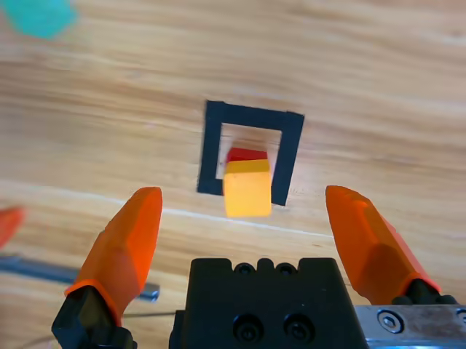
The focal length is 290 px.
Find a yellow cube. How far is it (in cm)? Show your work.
Location: (248, 178)
Edge pixels: (224, 188), (270, 187)
Size in the image = √((270 - 224)² + (188 - 187)²) = 46 px
Physical size ≈ 3.8 cm
Depth = focal length × physical size / size in the image = 290 × 3.8 / 46 = 24.0 cm
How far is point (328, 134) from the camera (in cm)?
29.2
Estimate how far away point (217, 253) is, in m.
0.351
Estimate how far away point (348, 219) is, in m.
0.123
